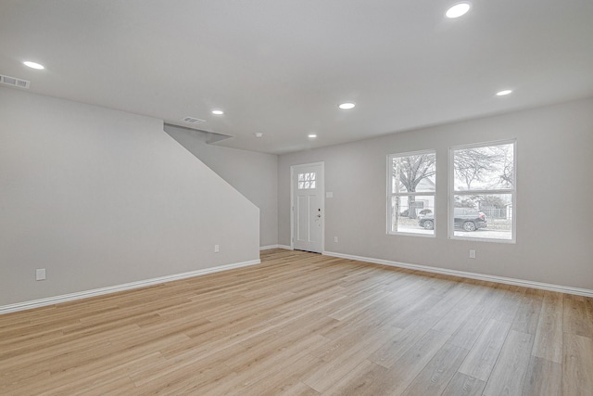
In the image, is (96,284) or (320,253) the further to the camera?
(320,253)

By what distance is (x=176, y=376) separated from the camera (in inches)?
76.1

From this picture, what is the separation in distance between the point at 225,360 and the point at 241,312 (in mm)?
906

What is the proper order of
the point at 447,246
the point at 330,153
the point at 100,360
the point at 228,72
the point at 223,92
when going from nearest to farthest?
the point at 100,360 < the point at 228,72 < the point at 223,92 < the point at 447,246 < the point at 330,153

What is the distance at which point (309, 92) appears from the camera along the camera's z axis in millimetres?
3256

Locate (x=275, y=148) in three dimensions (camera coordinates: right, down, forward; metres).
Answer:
(-0.49, -1.16, 6.59)

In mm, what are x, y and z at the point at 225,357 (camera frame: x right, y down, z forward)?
(-550, 1237, 2164)

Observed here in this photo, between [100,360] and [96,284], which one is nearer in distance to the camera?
[100,360]

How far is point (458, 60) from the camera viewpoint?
99.7 inches

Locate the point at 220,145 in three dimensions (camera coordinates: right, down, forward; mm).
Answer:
(-1661, -1161, 6133)

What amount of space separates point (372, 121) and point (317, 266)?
2751mm

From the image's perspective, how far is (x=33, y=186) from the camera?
10.7 ft

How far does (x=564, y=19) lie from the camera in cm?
196

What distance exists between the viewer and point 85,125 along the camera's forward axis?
142 inches

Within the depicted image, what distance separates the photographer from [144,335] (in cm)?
254

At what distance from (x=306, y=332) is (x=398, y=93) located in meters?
2.80

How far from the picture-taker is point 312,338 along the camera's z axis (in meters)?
2.46

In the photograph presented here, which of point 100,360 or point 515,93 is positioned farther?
point 515,93

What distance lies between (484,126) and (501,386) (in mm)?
3676

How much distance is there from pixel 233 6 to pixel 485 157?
4214 mm

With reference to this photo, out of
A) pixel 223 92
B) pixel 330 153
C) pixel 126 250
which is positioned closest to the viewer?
pixel 223 92

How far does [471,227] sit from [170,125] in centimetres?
545

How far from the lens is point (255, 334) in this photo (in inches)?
100
